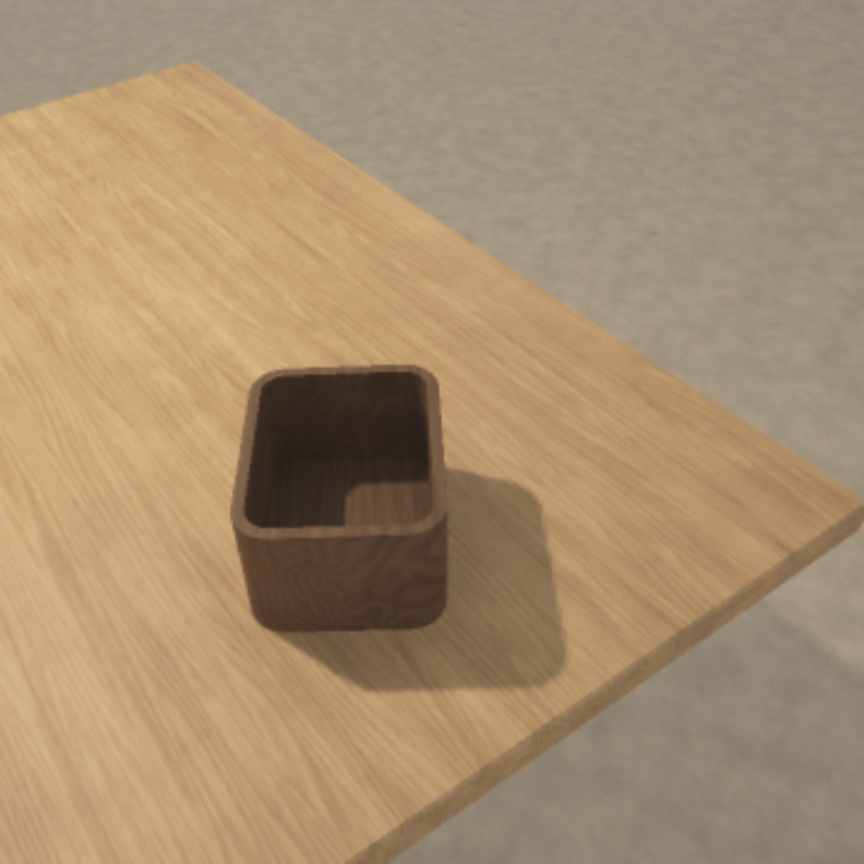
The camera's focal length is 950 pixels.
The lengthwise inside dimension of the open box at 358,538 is 5 inches.
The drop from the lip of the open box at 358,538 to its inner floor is 3 inches.
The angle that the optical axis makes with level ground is 42°.
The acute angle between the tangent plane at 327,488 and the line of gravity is 90°.
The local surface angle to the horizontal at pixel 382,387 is 90°.
